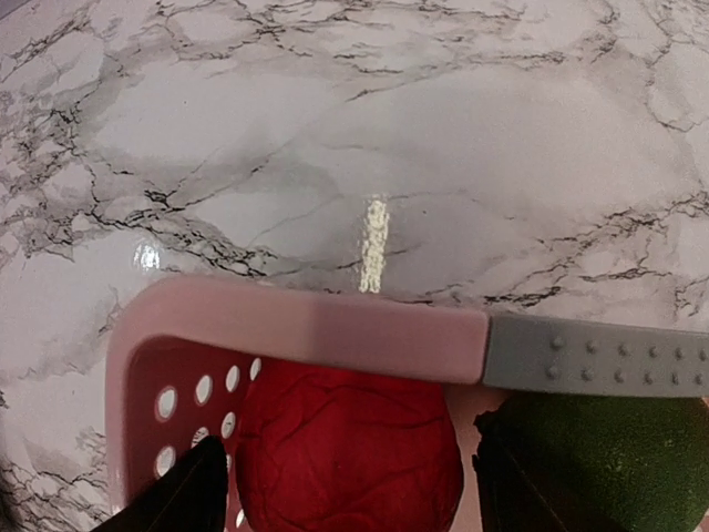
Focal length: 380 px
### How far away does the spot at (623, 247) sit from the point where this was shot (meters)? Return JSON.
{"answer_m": 0.125}

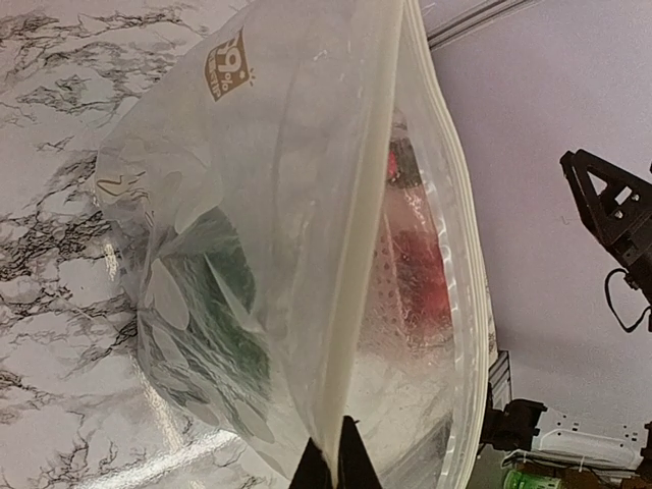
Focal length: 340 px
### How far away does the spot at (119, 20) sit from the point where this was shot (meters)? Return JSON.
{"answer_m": 0.263}

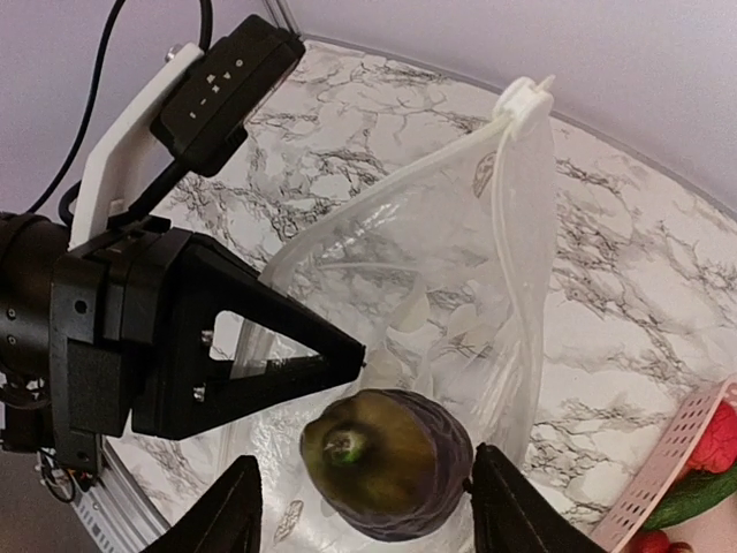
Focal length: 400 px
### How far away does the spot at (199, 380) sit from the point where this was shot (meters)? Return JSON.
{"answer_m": 0.119}

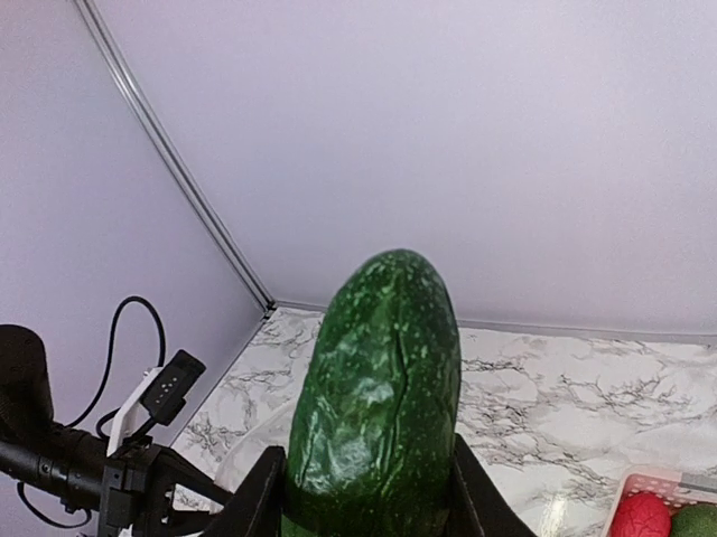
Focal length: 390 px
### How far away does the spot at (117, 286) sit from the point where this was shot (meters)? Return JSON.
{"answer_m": 0.675}

